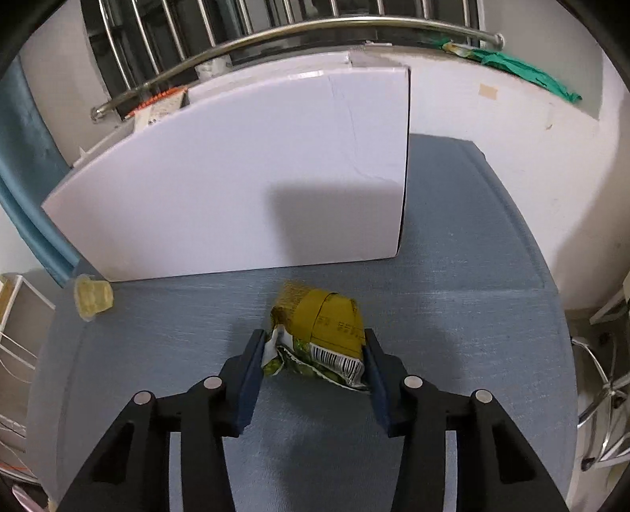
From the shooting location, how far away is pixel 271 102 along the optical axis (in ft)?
0.26

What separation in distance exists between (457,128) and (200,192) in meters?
0.33

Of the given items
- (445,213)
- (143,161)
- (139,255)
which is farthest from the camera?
(445,213)

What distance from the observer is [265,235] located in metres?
0.14

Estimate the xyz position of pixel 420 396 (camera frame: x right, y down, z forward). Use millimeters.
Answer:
(36, 46, 67)

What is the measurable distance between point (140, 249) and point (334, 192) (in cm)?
13.9

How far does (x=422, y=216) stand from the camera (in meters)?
0.18

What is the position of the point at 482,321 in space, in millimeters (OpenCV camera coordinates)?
(102, 37, 120)

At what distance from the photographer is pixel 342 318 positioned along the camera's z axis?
0.10m

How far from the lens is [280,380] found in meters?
0.12

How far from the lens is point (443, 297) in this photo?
0.13 meters

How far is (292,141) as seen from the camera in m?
0.09

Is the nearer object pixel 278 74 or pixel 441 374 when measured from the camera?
pixel 441 374

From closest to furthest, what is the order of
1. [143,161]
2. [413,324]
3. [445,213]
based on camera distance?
[143,161]
[413,324]
[445,213]

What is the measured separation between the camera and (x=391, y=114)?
8.1cm

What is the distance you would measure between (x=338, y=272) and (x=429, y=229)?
0.08m

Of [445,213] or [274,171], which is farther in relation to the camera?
[445,213]

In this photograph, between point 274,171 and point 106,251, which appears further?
point 106,251

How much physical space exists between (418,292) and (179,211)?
14.7 cm

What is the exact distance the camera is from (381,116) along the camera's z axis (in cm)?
8.2

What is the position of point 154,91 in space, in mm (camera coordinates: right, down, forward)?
(-644, -690, 670)

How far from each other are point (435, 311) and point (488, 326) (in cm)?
3.7

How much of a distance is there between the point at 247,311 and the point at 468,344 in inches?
5.38
